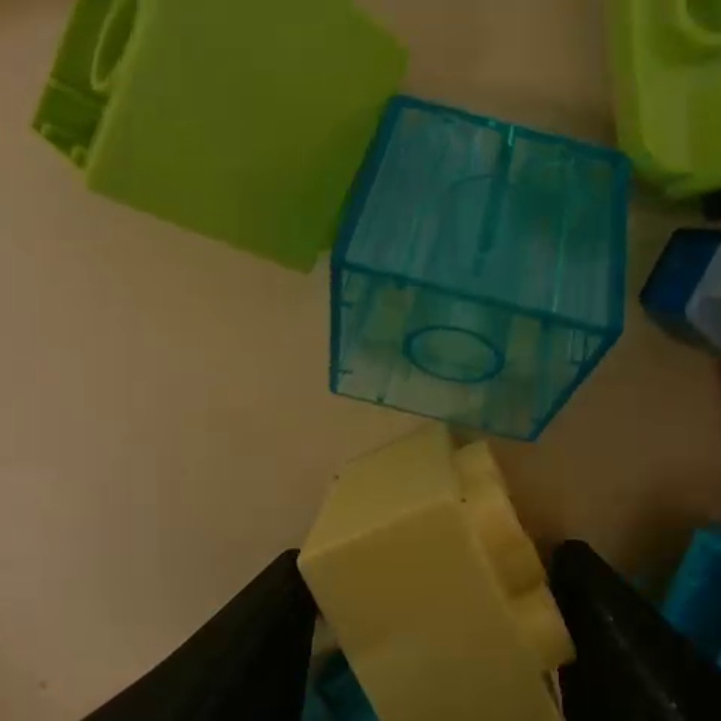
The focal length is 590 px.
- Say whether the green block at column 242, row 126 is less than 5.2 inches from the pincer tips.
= yes
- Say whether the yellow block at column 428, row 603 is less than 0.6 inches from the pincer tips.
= no
